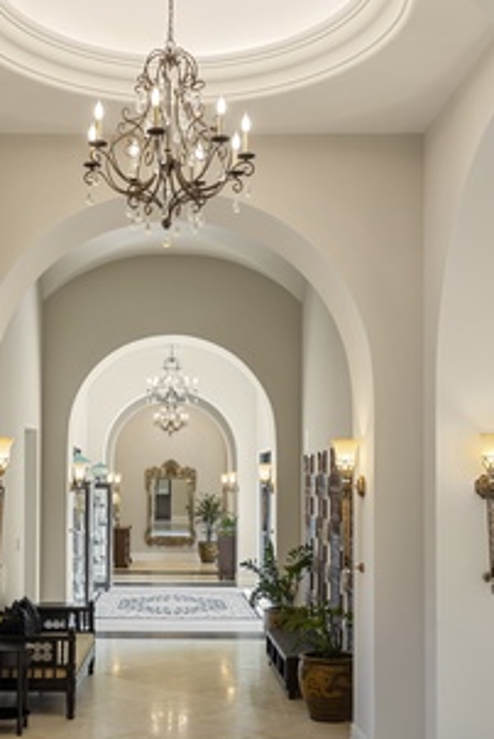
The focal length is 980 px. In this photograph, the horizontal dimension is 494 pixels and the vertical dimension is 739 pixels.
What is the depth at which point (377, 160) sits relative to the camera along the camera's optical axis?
21.8 feet

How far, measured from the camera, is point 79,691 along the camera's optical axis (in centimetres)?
868

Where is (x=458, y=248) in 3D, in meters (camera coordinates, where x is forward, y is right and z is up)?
(5.96, 1.24, 0.70)

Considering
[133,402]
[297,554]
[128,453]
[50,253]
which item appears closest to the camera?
[50,253]

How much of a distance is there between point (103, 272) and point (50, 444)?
7.52ft

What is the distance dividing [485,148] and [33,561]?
7.80m

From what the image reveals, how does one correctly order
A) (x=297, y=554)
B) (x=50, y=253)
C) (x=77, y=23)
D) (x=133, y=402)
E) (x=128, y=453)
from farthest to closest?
(x=128, y=453) → (x=133, y=402) → (x=297, y=554) → (x=50, y=253) → (x=77, y=23)

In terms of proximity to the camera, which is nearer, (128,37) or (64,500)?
(128,37)

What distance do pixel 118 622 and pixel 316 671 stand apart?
6.45 metres

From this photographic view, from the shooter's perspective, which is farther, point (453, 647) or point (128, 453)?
point (128, 453)

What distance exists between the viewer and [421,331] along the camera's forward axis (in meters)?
6.52

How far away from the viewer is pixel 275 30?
233 inches

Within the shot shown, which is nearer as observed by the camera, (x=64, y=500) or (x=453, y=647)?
(x=453, y=647)

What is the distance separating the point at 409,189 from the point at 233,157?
1.86 meters

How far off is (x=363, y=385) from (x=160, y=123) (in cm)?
268

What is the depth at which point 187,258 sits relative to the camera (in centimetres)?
1243

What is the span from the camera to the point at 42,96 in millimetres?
5840

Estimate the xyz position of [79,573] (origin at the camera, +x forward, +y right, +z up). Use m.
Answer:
(14.56, -2.54, -3.10)

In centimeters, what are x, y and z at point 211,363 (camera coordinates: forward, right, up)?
(1950, -72, 11)

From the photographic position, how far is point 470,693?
5967mm

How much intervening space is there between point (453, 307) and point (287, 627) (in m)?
5.26

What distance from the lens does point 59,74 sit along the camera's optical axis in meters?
5.74

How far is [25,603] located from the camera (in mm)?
8503
